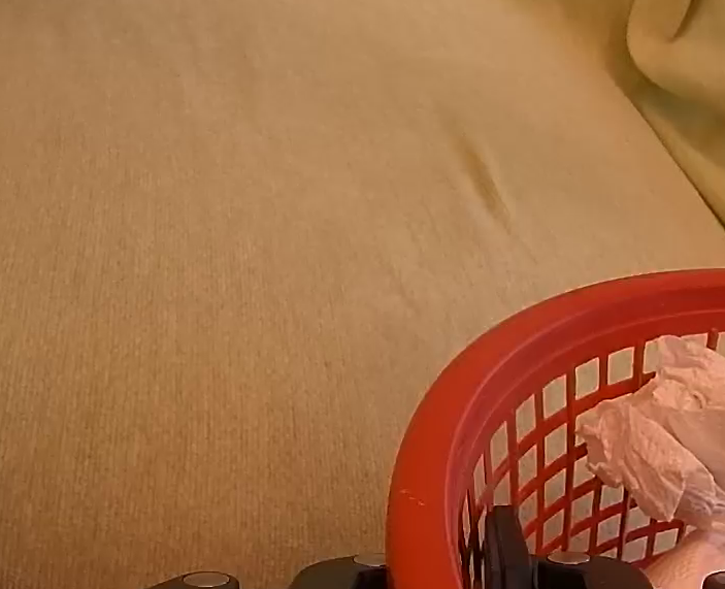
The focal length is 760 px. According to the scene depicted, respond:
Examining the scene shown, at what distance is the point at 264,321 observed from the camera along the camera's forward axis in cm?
24.6

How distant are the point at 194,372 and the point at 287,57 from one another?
205 millimetres

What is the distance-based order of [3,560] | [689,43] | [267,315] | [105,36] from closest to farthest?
[3,560]
[267,315]
[105,36]
[689,43]

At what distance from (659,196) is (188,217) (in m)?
0.335

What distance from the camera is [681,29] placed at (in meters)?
0.594

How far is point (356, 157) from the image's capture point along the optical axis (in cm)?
33.6

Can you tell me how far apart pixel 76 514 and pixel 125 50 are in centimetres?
21.1

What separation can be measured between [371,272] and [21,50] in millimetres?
172

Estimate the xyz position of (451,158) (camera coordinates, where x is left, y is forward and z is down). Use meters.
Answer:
(-0.044, 0.376, -0.069)

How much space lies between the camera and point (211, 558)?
18.1 cm

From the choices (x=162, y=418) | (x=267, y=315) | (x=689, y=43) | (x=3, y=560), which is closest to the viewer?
(x=3, y=560)

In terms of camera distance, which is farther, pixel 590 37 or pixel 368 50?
pixel 590 37

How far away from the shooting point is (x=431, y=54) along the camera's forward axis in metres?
0.448

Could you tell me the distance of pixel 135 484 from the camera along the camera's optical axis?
0.610 ft

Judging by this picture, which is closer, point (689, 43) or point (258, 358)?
point (258, 358)

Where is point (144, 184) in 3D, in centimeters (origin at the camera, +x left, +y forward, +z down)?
(7.8, 26.1, -3.9)

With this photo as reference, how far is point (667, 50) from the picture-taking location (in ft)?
1.932

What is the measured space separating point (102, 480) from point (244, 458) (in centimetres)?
4.2

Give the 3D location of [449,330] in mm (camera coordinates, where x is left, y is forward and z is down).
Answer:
(-33, 285, 14)

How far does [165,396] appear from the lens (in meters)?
0.209

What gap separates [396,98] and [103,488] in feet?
0.896

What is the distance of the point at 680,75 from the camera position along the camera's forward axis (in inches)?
22.22
